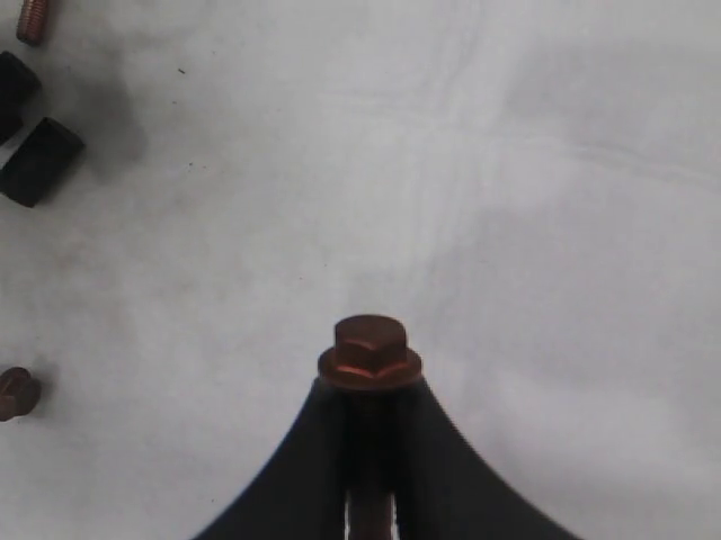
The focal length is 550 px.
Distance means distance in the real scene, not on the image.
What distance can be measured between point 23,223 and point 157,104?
0.073 m

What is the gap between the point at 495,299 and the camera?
223 millimetres

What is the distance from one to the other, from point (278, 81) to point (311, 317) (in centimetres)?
9.9

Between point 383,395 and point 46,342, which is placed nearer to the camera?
point 383,395

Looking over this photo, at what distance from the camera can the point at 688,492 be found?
21.1 cm

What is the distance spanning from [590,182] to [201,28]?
17.2 centimetres

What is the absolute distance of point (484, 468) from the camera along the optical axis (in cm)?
8.1

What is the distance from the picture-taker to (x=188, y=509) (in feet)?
0.720

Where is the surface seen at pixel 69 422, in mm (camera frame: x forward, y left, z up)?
(222, 118, -70)

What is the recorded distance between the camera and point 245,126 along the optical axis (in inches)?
9.01

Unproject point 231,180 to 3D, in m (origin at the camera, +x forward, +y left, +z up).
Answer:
(0.227, 0.055, 0.027)

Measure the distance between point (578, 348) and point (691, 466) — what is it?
59 mm

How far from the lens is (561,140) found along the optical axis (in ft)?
0.741

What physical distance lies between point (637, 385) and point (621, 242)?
2.22 inches

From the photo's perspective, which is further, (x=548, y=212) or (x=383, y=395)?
(x=548, y=212)

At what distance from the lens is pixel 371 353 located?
3.84 inches

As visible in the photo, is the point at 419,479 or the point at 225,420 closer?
the point at 419,479

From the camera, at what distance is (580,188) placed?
0.224m

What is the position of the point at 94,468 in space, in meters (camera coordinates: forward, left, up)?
(0.221, 0.107, -0.088)

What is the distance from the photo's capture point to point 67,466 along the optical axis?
0.221 meters

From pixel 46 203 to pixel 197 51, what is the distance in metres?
0.088
